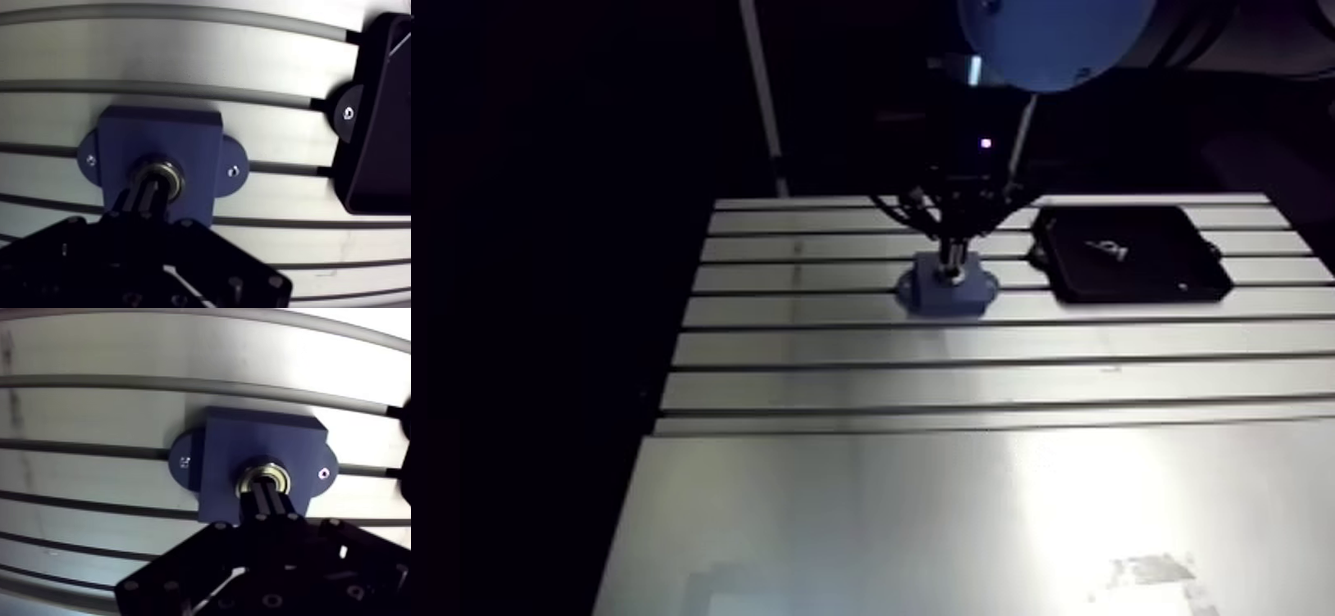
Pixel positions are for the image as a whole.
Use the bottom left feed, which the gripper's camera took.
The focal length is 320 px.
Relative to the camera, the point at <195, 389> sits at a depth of 20.1 cm.
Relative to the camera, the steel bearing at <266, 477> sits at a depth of 18.2 cm.
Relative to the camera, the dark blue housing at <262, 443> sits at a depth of 18.6 cm.
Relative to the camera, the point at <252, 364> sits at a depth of 18.8 cm.
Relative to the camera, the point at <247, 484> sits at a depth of 18.6 cm.
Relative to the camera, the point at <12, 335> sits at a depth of 17.6 cm.
